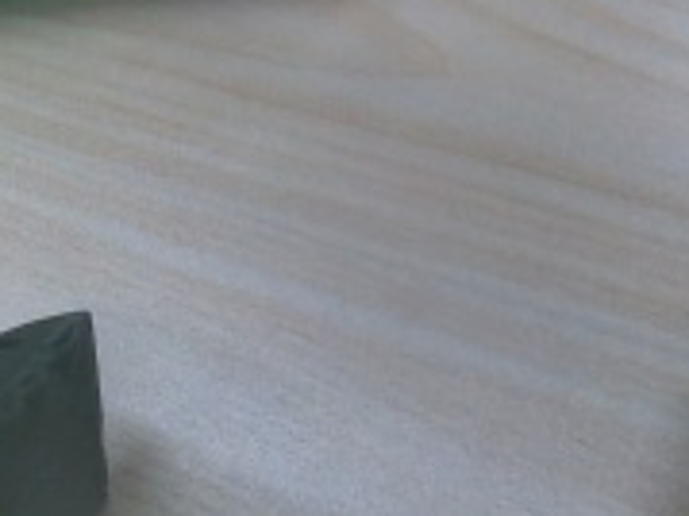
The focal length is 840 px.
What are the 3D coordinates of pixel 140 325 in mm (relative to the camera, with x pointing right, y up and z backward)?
(-28, -9, -114)

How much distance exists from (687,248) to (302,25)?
7.2cm

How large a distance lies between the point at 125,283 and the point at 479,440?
5.3 cm

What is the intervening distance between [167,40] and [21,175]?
0.034 metres

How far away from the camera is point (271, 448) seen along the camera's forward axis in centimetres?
10.4

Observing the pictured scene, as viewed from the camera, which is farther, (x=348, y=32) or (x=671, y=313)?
(x=348, y=32)

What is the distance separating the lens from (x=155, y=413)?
0.107m

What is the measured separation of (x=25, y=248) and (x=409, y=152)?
58mm

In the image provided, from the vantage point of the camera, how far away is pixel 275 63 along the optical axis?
0.455 ft

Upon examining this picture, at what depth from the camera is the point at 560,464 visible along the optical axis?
102mm

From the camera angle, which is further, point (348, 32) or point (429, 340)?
point (348, 32)

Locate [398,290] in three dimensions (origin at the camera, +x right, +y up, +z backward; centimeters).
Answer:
(0.8, -0.5, -11.6)

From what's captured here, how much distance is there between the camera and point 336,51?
14.0 cm

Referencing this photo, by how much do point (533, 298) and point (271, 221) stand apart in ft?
0.128

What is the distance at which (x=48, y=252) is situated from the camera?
0.120 metres

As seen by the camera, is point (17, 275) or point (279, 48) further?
point (279, 48)

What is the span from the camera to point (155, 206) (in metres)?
0.124

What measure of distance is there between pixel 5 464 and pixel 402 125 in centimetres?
8.4

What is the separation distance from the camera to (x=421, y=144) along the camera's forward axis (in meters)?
0.129

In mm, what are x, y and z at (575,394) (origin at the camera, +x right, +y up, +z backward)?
(30, -18, -107)

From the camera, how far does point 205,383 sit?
109mm
